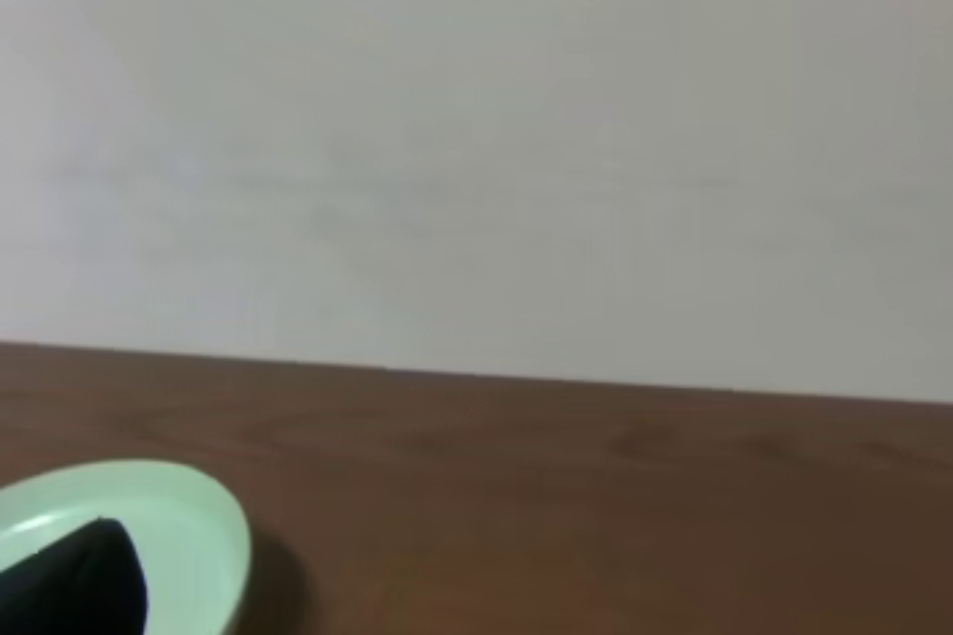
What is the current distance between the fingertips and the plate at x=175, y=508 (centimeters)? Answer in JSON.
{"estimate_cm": 37.2}

